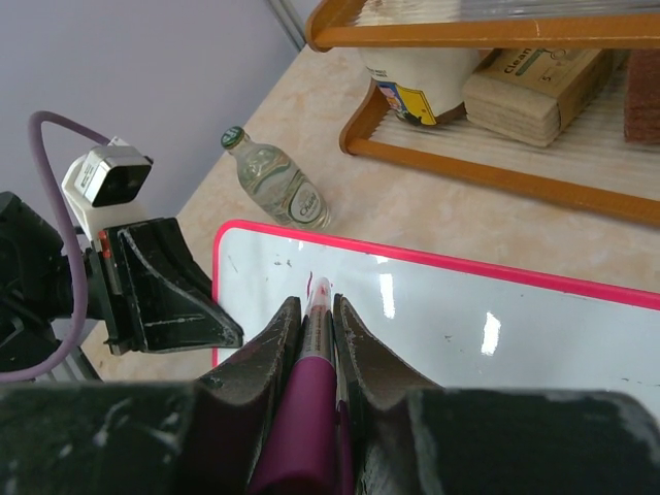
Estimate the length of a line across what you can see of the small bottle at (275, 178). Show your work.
Physical size ≈ 6.1 cm
Edges: (252, 198), (294, 163)
Size in the image = √((294 − 252)² + (198 − 163)²) = 55 px
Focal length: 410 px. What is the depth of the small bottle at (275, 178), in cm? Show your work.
Distance from the camera = focal length × physical size ÷ size in the image = 410 × 6.1 ÷ 55 = 45.5 cm
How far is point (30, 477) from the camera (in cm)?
2.9
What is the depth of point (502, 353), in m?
0.19
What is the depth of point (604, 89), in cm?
40.5
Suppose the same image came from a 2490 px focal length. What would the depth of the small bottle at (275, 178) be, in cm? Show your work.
Distance from the camera = focal length × physical size ÷ size in the image = 2490 × 6.1 ÷ 55 = 276.2 cm
